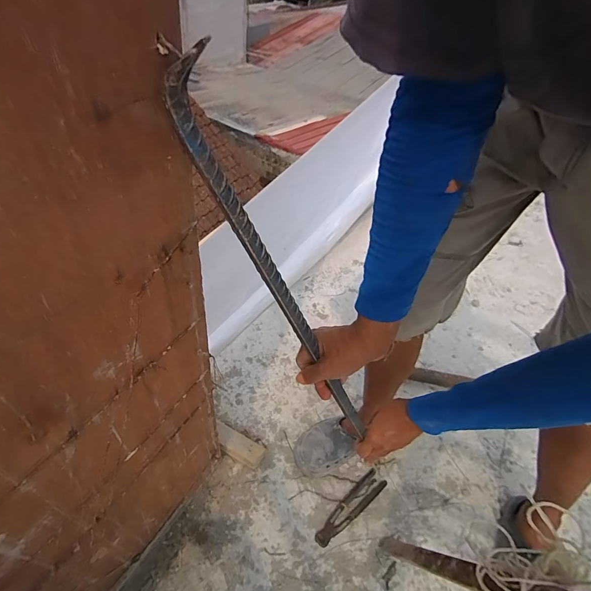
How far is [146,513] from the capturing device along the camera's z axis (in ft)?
1.813

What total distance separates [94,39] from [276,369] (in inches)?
35.58

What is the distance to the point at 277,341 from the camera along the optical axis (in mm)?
1096

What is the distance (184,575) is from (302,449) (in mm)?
363

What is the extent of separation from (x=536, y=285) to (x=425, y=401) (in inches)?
45.56

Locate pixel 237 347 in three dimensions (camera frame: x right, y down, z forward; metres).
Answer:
(-0.189, 0.170, 1.061)

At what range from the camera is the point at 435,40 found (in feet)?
0.942

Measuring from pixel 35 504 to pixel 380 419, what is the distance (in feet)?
1.617

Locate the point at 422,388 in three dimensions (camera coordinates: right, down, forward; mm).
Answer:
(348, 273, 1022)

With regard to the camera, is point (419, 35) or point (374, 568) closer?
point (419, 35)

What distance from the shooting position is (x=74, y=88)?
20.3 cm

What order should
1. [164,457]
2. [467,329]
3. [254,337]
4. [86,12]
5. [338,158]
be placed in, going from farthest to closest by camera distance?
[338,158], [467,329], [254,337], [164,457], [86,12]

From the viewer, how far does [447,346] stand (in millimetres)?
1177

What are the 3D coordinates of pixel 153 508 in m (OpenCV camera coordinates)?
(-0.259, 0.389, 0.567)

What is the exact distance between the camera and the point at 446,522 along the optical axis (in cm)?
79.5

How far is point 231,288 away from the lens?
3.878ft

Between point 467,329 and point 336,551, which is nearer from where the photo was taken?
point 336,551

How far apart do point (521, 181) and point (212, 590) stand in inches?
34.25

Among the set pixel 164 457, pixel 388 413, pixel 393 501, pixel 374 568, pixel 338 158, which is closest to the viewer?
pixel 164 457

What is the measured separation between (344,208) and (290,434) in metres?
0.887

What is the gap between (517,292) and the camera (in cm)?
139.8

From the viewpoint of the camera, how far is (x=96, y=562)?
1.534 ft

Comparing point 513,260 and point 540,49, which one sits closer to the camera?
point 540,49
